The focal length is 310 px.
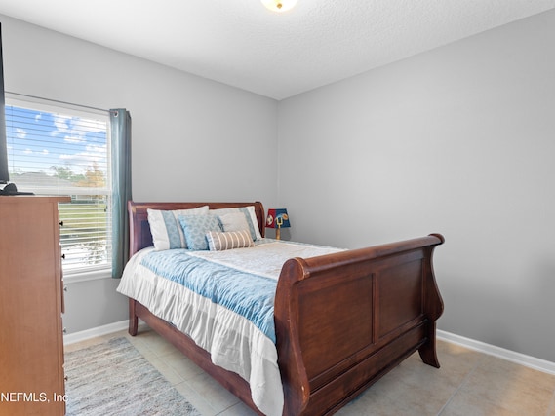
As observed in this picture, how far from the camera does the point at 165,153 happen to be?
3343 mm

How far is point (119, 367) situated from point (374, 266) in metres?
2.04

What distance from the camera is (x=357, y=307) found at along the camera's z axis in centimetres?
173

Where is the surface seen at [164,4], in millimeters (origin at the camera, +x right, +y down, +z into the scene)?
(-847, -1524, 2273)

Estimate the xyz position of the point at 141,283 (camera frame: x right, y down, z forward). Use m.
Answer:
(-1.15, 0.63, 2.57)

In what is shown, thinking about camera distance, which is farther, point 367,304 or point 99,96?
point 99,96

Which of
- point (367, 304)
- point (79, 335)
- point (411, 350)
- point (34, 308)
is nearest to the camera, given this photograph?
point (34, 308)

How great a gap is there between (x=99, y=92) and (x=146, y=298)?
1.99 metres

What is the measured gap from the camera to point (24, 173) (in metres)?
2.50

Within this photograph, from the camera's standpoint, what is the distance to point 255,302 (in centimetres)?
156

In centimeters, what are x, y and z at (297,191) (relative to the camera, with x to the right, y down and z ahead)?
(28, -23, 427)

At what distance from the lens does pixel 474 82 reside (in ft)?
8.90

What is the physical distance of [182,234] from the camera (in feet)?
9.63

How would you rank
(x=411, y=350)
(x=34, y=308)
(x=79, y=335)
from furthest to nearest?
(x=79, y=335), (x=411, y=350), (x=34, y=308)

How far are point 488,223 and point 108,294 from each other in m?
3.54

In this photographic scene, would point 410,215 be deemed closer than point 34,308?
No

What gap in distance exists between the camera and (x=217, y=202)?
12.5ft

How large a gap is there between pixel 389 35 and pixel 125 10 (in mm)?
2196

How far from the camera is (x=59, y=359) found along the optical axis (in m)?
1.17

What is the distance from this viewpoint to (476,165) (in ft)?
8.89

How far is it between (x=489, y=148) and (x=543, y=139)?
35cm

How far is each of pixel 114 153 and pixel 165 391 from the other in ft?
6.95
